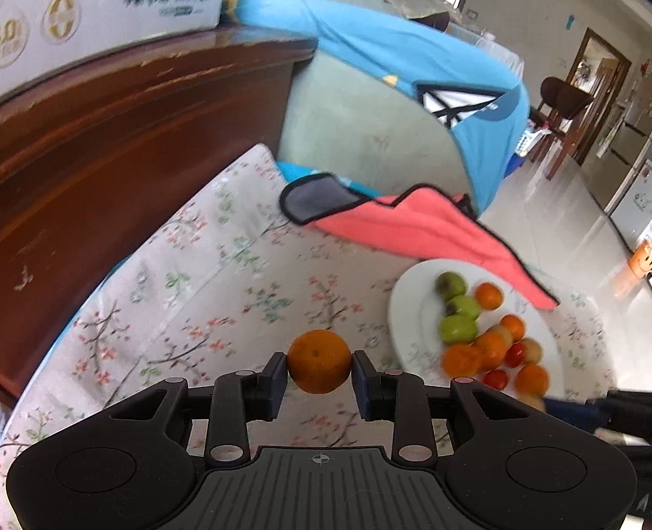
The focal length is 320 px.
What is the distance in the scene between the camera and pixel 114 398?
16.9 cm

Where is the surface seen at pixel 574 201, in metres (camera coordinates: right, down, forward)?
(1.968, -0.536, 1.962)

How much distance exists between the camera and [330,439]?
0.190 m

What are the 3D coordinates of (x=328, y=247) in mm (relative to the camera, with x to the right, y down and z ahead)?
(3, -17, 326)

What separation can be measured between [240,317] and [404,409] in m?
0.186

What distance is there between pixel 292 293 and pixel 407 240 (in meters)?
0.146

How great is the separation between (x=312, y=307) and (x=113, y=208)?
175 millimetres

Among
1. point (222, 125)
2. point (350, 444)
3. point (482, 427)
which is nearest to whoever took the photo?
point (482, 427)

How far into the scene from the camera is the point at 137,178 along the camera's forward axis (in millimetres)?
202

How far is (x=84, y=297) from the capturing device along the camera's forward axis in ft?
0.613

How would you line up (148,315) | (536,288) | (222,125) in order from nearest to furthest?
(148,315)
(222,125)
(536,288)

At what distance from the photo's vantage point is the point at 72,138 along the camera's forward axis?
127 millimetres

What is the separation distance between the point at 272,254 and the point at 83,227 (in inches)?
6.83

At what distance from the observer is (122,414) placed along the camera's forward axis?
0.070m

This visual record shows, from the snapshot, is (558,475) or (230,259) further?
(230,259)

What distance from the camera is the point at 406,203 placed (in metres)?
0.381

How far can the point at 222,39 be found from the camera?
21.8cm

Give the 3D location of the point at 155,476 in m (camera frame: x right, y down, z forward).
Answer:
(-0.034, 0.042, 0.047)

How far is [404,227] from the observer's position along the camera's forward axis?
0.341 m

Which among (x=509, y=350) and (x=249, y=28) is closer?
(x=509, y=350)

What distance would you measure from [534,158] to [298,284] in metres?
2.842

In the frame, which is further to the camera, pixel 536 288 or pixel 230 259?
pixel 536 288

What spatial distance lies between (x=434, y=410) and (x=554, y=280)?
0.448m
